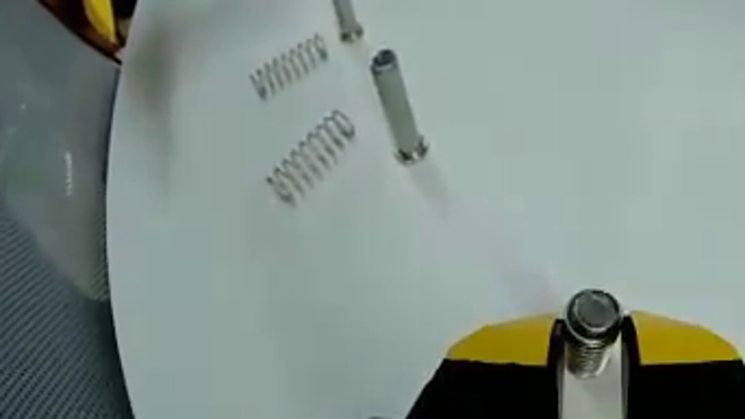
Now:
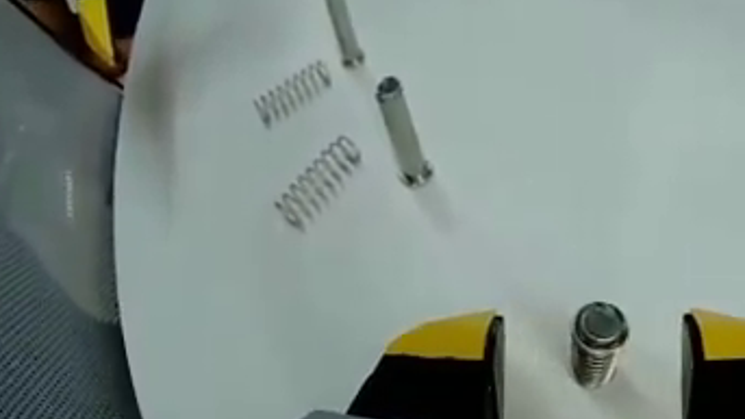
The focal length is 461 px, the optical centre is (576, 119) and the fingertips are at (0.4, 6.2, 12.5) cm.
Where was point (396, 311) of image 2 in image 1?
[392, 293]
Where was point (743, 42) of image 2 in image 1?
out of view
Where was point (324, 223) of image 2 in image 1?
[316, 199]
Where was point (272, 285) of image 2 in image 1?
[263, 262]
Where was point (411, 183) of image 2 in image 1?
[405, 159]
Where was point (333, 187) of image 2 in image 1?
[326, 162]
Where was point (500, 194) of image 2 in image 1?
[497, 173]
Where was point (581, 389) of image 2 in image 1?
[575, 380]
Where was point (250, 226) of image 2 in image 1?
[243, 202]
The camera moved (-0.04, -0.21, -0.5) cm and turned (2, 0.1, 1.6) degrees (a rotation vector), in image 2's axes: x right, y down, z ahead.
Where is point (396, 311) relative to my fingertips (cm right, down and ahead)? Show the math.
Match in image 1: (392, 293)
Lens distortion: too large to triangulate
Depth ≈ 16.5 cm
Right of the camera ≈ -7.3 cm
Down from the camera ≈ 7.8 cm
From the fingertips = (right, down, depth) − fingertips = (-7.3, 7.8, 16.5) − (0.4, 6.2, 12.5) = (-7.7, 1.6, 4.0) cm
Between the fingers? no
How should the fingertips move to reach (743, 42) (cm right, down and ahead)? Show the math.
Match in image 1: out of view, so can't triangulate
Depth ≈ 30.5 cm
Right of the camera ≈ 11.7 cm
Down from the camera ≈ -5.4 cm
From the fingertips = (right, down, depth) − fingertips = (11.7, -5.4, 30.5) − (0.4, 6.2, 12.5) = (11.3, -11.6, 18.0) cm
Between the fingers? no
